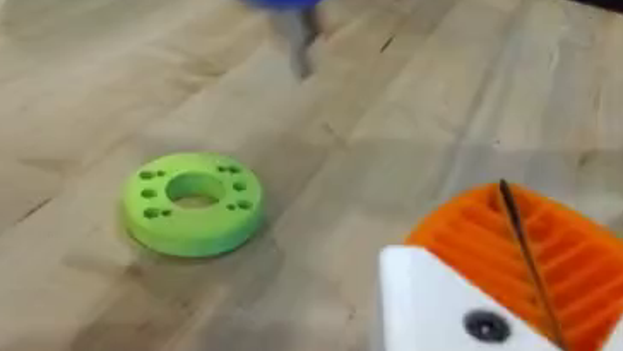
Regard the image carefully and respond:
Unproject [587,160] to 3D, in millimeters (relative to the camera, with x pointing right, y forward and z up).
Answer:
(248, 545, 14)

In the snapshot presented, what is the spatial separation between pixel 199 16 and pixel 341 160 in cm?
29.4

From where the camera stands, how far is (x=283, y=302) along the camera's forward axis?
375mm

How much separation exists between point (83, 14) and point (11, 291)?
15.27 inches

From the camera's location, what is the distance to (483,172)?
0.51m

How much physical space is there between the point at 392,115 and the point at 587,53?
33.1cm

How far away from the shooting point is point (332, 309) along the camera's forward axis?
374mm

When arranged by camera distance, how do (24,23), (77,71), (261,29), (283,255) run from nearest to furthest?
(283,255), (77,71), (24,23), (261,29)

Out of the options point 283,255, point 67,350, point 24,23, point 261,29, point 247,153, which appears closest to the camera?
point 67,350

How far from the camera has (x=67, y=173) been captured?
451mm

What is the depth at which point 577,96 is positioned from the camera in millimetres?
644

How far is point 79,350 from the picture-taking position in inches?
13.22

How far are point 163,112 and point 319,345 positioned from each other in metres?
0.26

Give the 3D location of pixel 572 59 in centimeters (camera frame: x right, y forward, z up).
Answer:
(31.2, 72.4, 13.9)

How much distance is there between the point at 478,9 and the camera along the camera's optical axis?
2.688 ft

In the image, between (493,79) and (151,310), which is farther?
(493,79)

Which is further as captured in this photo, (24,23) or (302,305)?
(24,23)

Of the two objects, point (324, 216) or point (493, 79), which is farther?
point (493, 79)

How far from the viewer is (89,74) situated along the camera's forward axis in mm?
564

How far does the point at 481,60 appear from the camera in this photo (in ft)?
2.26

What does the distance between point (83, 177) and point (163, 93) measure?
132mm

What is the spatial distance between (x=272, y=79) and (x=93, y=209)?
234 millimetres

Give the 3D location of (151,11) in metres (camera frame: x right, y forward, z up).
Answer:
(-0.173, 0.688, 0.179)
